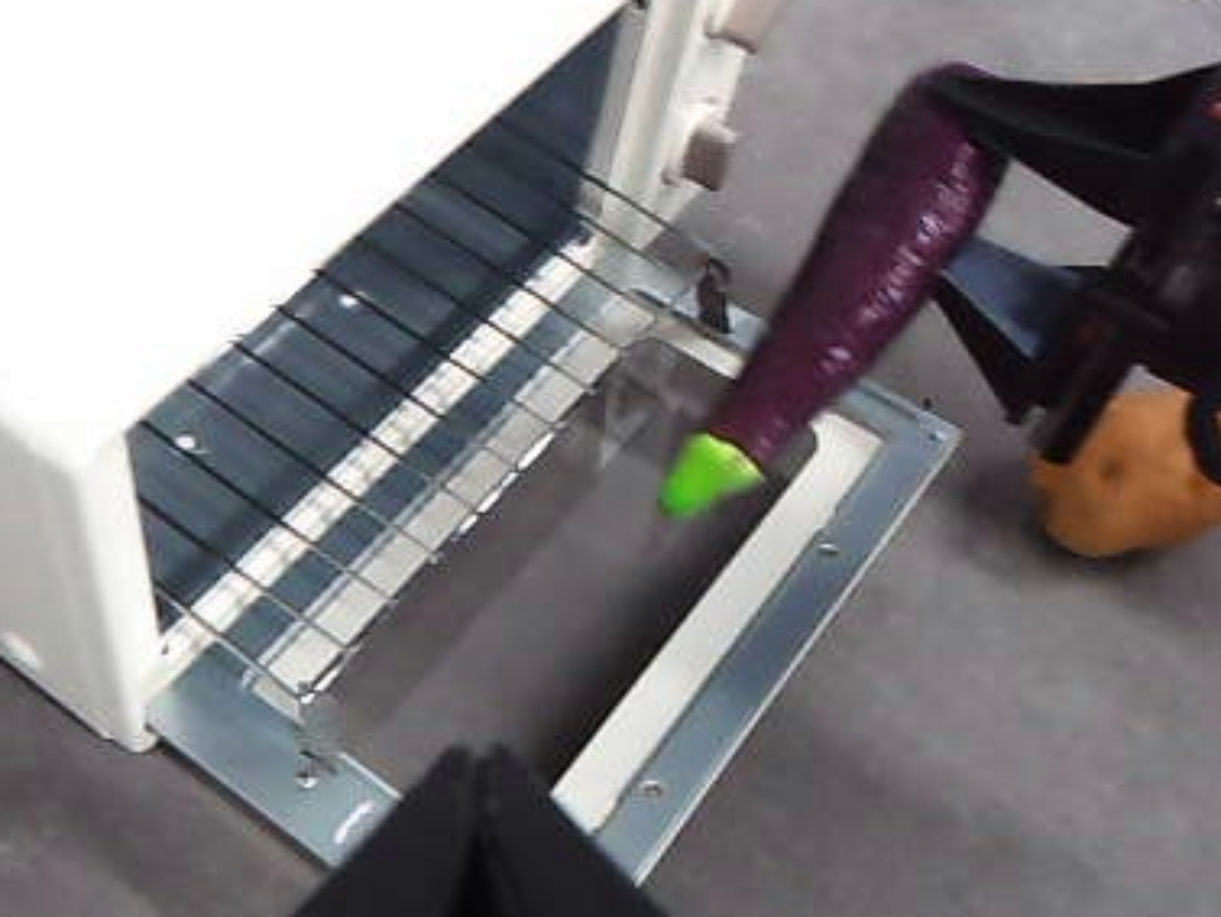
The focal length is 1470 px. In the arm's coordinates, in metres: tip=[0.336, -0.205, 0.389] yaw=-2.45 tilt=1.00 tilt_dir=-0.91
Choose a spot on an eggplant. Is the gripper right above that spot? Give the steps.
Eggplant: pixel (856, 293)
Where the gripper would land: below the image
Error right in the image ≈ 0.130 m
Error up in the image ≈ 0.276 m
Image right, in the arm's axes = (cos(yaw), sin(yaw)) = (cos(-2.45), sin(-2.45)) = (-0.770, -0.638)
Image up, in the arm's axes = (-sin(yaw), cos(yaw)) = (0.638, -0.770)
Move = error right × image right + error up × image up = 0.130 × (-0.770, -0.638) + 0.276 × (0.638, -0.770) = (0.076, -0.295) m
Target = tip + move = (0.336, -0.205) + (0.076, -0.295) = (0.412, -0.500) m
Distance to move = √(0.076² + (-0.295)²) = 0.305 m
Lined up (within 0.02 m)? 0.305 ≥ 0.02, so no
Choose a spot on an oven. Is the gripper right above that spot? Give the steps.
Oven: pixel (163, 43)
Where the gripper would land: below the image
Error right in the image ≈ -0.081 m
Error up in the image ≈ 0.307 m
Image right, in the arm's axes = (cos(yaw), sin(yaw)) = (cos(-2.45), sin(-2.45)) = (-0.770, -0.638)
Image up, in the arm's axes = (-sin(yaw), cos(yaw)) = (0.638, -0.770)
Move = error right × image right + error up × image up = -0.081 × (-0.770, -0.638) + 0.307 × (0.638, -0.770) = (0.258, -0.185) m
Target = tip + move = (0.336, -0.205) + (0.258, -0.185) = (0.594, -0.390) m
Distance to move = √(0.258² + (-0.185)²) = 0.317 m
Lined up (within 0.02 m)? 0.317 ≥ 0.02, so no
